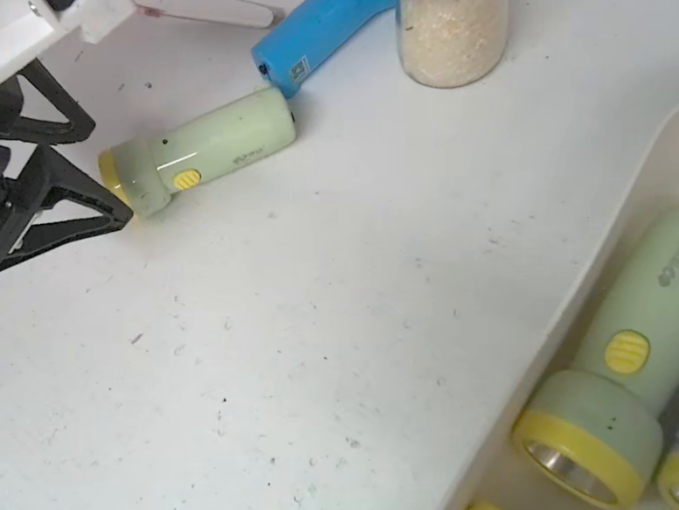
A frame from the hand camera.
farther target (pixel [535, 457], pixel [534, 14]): Pixel [534, 14].
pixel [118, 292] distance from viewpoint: 14 in.
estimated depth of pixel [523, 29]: 15 in.
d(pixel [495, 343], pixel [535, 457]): 2 in.
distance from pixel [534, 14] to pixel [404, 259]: 7 in.
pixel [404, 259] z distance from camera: 13 in.
